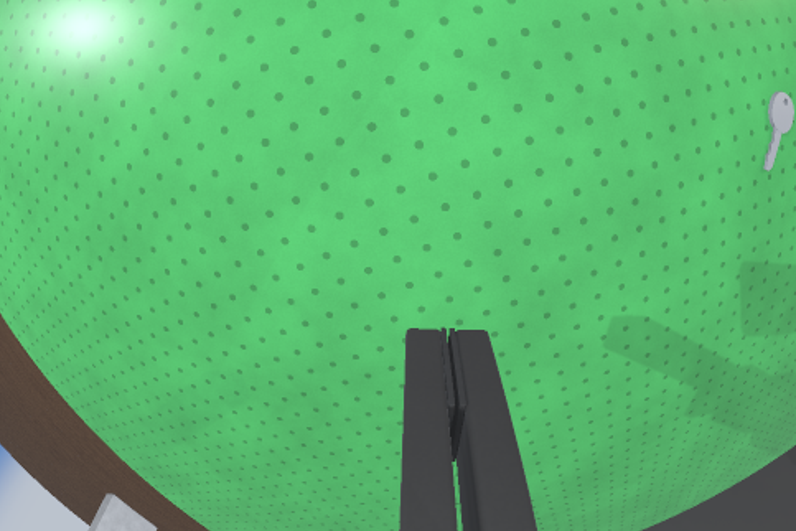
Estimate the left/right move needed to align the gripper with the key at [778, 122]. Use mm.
Right 182 millimeters

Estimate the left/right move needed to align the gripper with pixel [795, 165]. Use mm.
Right 211 millimeters

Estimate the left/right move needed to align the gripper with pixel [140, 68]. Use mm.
Left 127 millimeters

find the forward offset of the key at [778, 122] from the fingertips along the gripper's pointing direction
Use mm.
Roughly 69 millimeters

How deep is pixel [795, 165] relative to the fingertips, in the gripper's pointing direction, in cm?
Roughly 7 centimeters

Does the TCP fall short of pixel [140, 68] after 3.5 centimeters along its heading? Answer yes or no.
Yes

